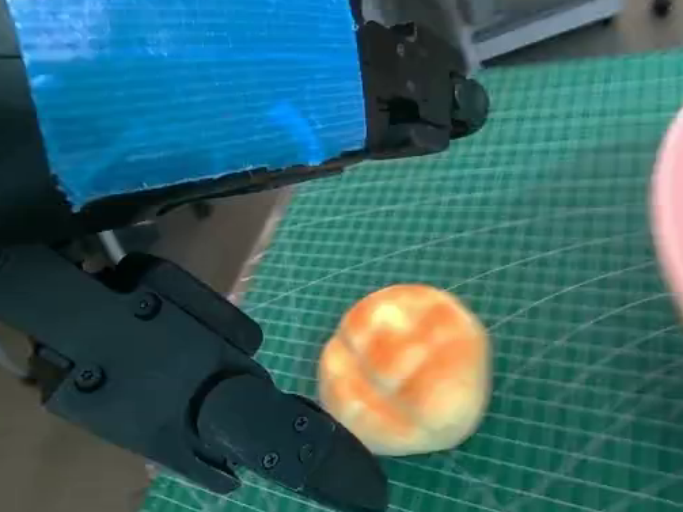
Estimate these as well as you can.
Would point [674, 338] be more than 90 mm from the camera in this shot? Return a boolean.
true
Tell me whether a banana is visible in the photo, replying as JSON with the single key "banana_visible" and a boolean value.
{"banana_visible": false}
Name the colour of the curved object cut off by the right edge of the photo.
Light pink
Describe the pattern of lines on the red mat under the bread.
The mat is actually green, and it has a grid of pale lines along with some curved ones.
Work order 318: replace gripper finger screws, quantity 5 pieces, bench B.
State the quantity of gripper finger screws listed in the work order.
5 pieces
